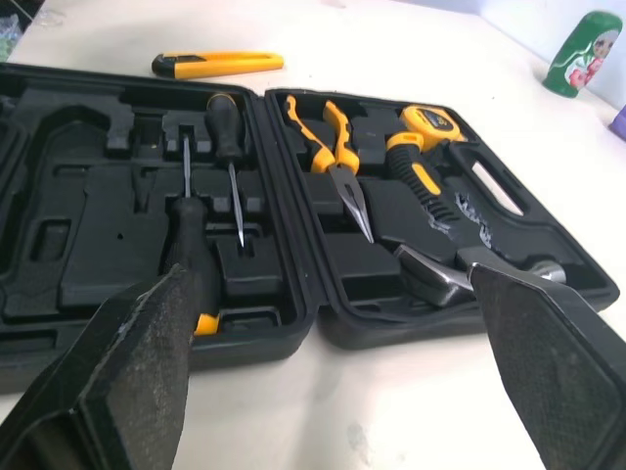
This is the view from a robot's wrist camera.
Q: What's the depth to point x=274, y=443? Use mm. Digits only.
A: 153
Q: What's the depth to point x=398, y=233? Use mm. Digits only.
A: 226
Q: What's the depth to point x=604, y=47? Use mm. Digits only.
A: 540
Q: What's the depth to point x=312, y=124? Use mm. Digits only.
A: 301
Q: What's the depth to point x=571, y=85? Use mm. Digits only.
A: 571
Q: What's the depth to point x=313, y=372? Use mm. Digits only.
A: 177
